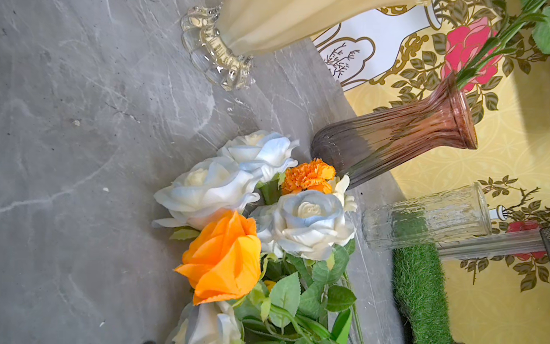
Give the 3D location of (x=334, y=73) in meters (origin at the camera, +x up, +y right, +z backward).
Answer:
(0.199, 0.132, -0.645)

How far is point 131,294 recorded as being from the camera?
22.7cm

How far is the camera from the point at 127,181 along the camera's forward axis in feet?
0.820

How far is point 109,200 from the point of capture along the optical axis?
0.773 ft

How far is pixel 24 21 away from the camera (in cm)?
23.2

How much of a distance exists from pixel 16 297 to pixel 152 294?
81mm

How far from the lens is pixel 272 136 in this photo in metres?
0.307

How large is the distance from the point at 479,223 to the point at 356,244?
19.1 centimetres

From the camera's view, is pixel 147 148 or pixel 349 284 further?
pixel 349 284

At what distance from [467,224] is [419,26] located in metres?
0.344

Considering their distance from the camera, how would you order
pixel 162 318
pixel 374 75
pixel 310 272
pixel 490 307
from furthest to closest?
pixel 490 307 → pixel 374 75 → pixel 310 272 → pixel 162 318

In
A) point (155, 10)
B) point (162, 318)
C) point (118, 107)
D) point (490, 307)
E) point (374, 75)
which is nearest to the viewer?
point (162, 318)

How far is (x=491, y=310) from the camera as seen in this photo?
72.7cm

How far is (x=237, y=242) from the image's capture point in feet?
0.682

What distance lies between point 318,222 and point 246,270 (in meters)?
0.080

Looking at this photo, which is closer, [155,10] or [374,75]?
[155,10]

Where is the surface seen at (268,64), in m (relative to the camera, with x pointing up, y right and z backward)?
(0.146, -0.008, -0.446)

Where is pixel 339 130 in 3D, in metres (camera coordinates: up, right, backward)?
(0.059, 0.100, -0.446)

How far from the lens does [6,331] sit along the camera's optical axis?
0.176 m

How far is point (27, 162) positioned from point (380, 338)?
51.6 centimetres

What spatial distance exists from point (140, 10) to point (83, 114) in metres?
0.124

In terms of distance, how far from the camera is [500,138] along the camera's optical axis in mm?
617

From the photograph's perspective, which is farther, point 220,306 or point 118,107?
point 118,107
